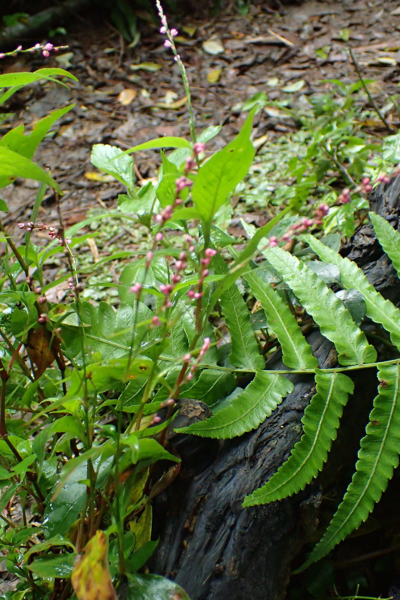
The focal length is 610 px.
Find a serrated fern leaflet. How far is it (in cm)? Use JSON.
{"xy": [309, 441], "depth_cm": 28.7}
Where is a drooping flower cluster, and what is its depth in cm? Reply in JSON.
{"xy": [45, 228], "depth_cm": 29.0}
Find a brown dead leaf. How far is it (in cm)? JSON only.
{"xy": [40, 349], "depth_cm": 31.7}
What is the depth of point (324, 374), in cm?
30.0
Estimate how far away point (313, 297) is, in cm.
32.0
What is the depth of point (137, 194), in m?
0.342
